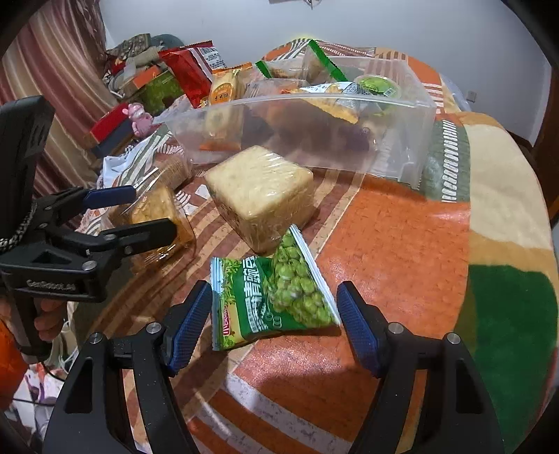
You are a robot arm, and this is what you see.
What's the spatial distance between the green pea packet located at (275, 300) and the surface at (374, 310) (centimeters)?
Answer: ~4.5 cm
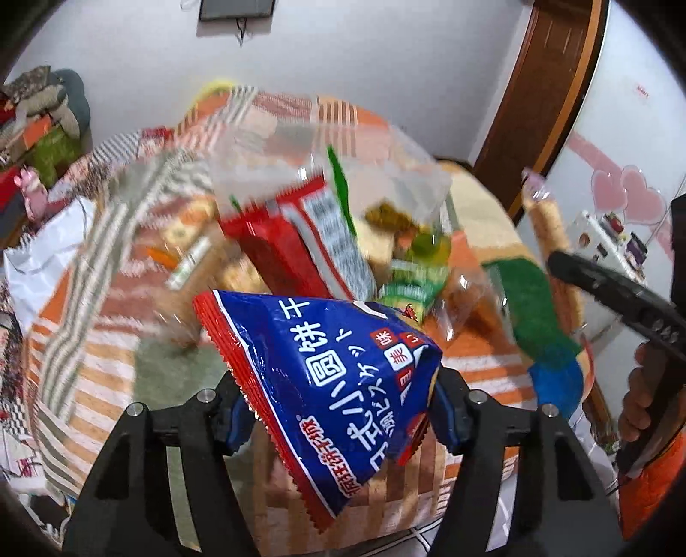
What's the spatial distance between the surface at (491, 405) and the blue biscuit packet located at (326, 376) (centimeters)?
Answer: ~5.4 cm
